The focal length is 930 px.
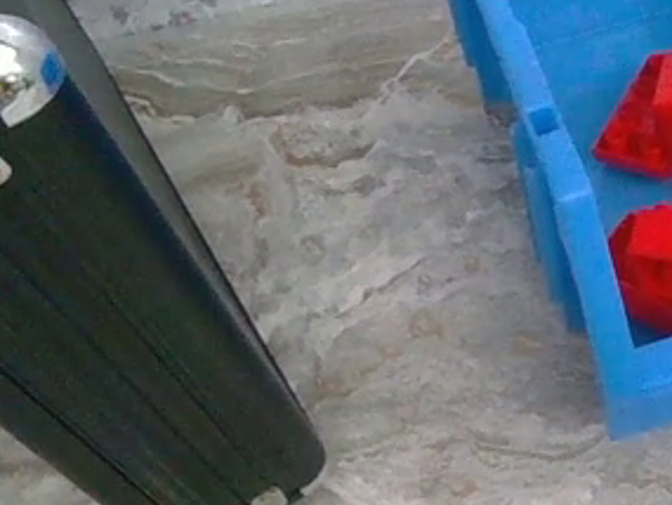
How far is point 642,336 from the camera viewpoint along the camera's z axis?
0.335m

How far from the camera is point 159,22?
558 mm

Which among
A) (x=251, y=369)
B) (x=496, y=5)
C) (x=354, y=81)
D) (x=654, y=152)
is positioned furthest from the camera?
(x=354, y=81)

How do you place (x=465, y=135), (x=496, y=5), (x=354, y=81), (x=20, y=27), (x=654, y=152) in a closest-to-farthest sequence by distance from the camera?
(x=20, y=27), (x=496, y=5), (x=654, y=152), (x=465, y=135), (x=354, y=81)

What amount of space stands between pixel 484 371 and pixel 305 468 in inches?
3.22

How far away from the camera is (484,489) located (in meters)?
0.328

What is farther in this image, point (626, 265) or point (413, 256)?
point (413, 256)

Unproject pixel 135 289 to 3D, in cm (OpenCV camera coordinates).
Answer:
(-4.7, 0.9, 23.5)

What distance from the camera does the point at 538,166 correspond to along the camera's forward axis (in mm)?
272

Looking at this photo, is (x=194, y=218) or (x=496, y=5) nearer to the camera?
(x=496, y=5)

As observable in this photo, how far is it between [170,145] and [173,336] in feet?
0.832

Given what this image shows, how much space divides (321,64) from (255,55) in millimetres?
40

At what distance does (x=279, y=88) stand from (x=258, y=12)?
6.7 cm

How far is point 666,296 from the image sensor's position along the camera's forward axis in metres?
0.319

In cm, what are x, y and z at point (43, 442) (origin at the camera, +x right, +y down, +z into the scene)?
(-7.6, 5.1, 26.1)

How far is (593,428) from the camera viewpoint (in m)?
0.328

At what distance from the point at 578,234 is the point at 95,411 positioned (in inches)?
5.49

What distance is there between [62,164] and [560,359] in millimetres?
212

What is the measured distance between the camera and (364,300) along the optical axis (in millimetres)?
395

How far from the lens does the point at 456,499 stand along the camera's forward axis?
0.329 meters

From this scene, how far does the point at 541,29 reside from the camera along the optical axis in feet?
1.437

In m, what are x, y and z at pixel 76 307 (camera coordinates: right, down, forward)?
(-0.059, 0.013, 0.229)
